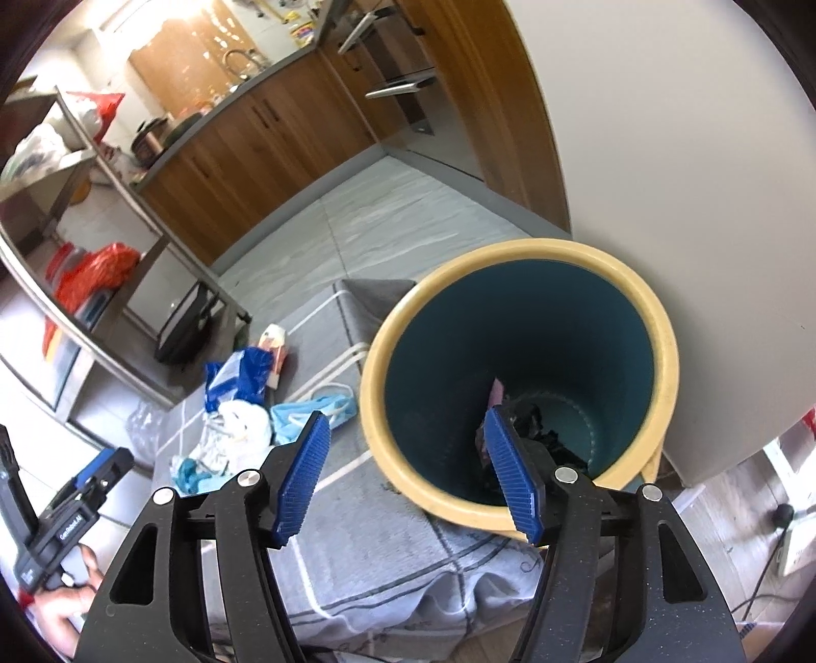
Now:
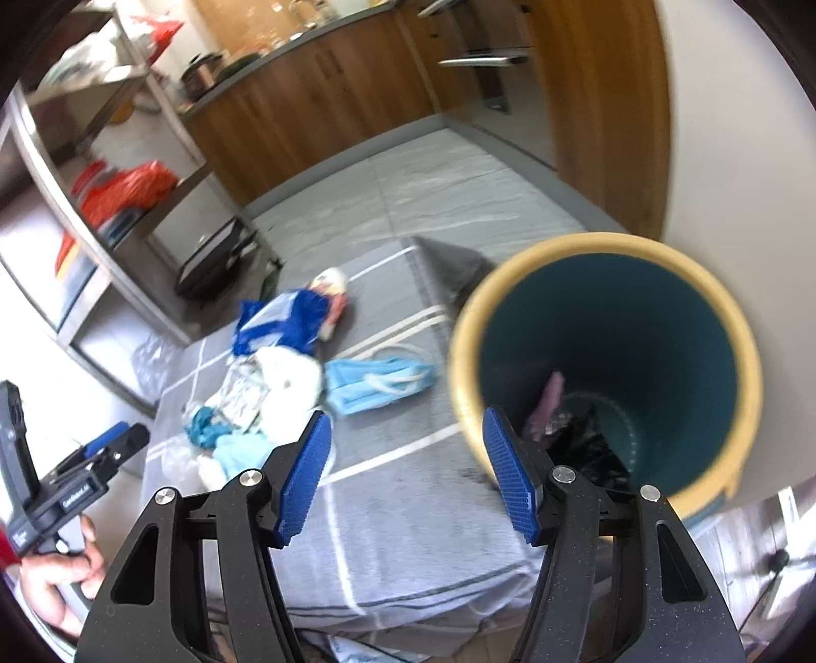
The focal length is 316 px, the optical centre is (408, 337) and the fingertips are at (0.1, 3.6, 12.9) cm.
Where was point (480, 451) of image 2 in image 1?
[393, 466]
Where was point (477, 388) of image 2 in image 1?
[382, 413]
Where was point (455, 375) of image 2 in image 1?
[363, 404]
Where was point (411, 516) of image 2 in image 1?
[349, 528]
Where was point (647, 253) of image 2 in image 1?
[551, 253]
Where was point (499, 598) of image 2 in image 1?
[452, 597]
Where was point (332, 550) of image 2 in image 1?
[296, 563]
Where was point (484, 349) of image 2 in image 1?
[388, 377]
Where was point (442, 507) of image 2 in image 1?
[371, 517]
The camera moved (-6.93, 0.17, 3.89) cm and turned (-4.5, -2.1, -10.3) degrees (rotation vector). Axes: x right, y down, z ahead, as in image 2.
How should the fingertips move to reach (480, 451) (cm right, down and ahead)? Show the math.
In image 1: (393, 466)
Lens distortion: too large to triangulate
Depth by eye ≈ 18.3 cm
Right of the camera ≈ 4.5 cm
Down from the camera ≈ 7.1 cm
From the fingertips = (right, down, depth) − fingertips = (4.5, 7.1, 18.3) − (0.1, 3.6, 12.9) = (4.4, 3.5, 5.4) cm
Between the fingers? no
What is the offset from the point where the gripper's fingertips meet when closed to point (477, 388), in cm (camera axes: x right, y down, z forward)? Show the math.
In image 1: (382, 413)
Lens distortion: small
Without the rotation = (382, 413) rotated by (4.5, 2.1, 10.3) degrees = (383, 382)
Disparity in x = 383 − 477 = -94 px
Pixels from centre = 383 − 408 = -25 px
Depth = (focal length × move right − pixels from centre × move ahead) / disparity = (316 × (-6.93) − (-25) × 3.89) / (-94) = (-2189.88 − (-97.25)) / (-94) = -2092.63 / (-94) = 22.3 cm
Right of the camera ≈ 5.0 cm
Down from the camera ≈ 3.7 cm
From the fingertips = (right, down, depth) − fingertips = (5.0, 3.7, 22.3) − (0.1, 3.6, 12.9) = (4.9, 0.1, 9.4) cm
Between the fingers? no
